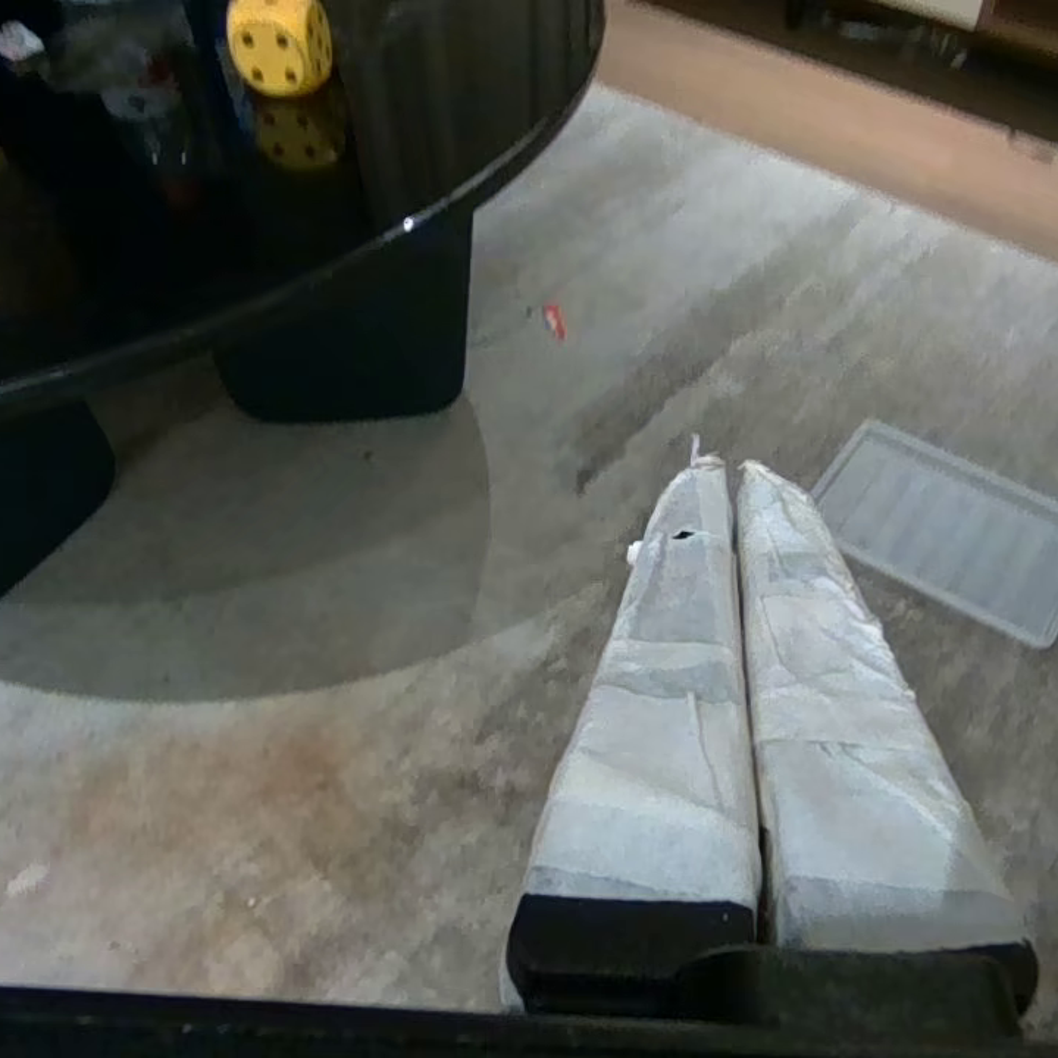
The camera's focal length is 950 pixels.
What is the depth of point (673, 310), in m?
1.160
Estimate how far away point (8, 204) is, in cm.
51.8
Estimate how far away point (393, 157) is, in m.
0.555
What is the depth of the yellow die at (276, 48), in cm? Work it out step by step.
Physical span ≈ 6.1 cm
Endpoints: (228, 48), (331, 48)
Span in the image = 331 - 228 = 103 px
Distance from the camera = focal length × physical span / span in the image = 950 × 6.1 / 103 = 56.3 cm
